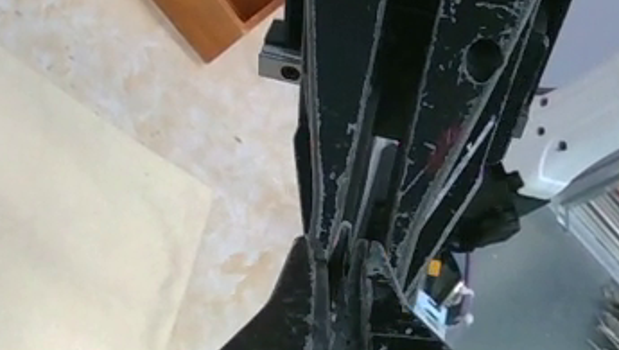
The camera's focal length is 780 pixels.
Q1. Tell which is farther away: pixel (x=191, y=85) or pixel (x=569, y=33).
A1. Pixel (x=569, y=33)

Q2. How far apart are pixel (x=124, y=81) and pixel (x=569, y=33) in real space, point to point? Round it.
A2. 0.53 metres

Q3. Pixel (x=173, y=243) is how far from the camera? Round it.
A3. 0.51 metres

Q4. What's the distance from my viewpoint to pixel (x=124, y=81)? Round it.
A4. 0.55 metres

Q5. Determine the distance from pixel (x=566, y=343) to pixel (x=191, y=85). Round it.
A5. 0.50 metres

